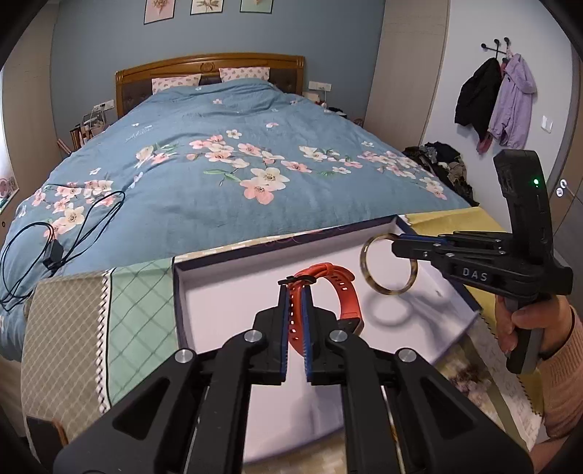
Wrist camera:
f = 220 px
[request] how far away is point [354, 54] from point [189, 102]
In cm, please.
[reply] roughly 180.6 centimetres
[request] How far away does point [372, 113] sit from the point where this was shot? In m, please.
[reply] Around 2.213 metres.
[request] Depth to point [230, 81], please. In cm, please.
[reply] Maybe 144.1 centimetres.
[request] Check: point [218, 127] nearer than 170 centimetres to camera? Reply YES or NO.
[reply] YES
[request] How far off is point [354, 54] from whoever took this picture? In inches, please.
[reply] Approximately 69.8 inches.
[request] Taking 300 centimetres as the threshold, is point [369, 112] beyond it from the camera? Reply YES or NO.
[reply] NO
